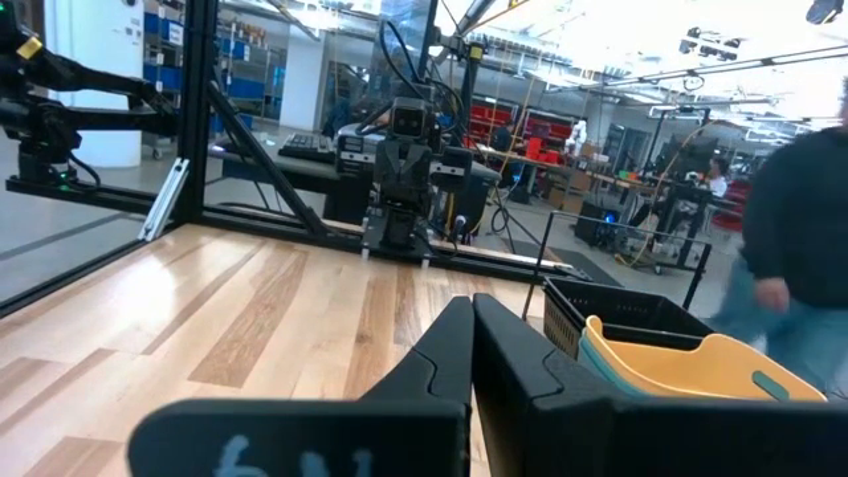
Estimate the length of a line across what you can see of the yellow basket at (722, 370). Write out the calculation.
Physical size ≈ 16.1 cm
Edges: (581, 350), (803, 381)
Size in pixels = sqrt((803 - 581)^2 + (381 - 350)^2) = 224 px
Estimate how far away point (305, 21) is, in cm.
472.5
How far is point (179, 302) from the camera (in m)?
0.49
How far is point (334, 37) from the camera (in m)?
4.77
